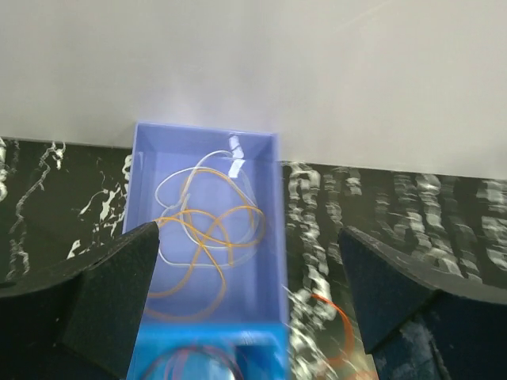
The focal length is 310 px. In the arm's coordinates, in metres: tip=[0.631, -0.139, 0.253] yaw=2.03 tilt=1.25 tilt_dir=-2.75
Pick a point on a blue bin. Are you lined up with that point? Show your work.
Blue bin: pixel (208, 176)
Spot straight below the gripper: (208, 281)
Error right in the image ≈ -0.010 m
Error up in the image ≈ 0.136 m
Image right, in the arm's axes = (cos(yaw), sin(yaw)) = (cos(2.03), sin(2.03)) = (-0.443, 0.896)
Image up, in the arm's axes = (-sin(yaw), cos(yaw)) = (-0.896, -0.443)
Move = error right × image right + error up × image up = -0.010 × (-0.443, 0.896) + 0.136 × (-0.896, -0.443) = (-0.117, -0.069) m
Goal = tip + move = (0.631, -0.139) + (-0.117, -0.069) = (0.514, -0.208) m
Length of the move = √((-0.117)² + (-0.069)²) = 0.136 m
Lined up (within 0.02 m)? 0.136 ≥ 0.02, so no
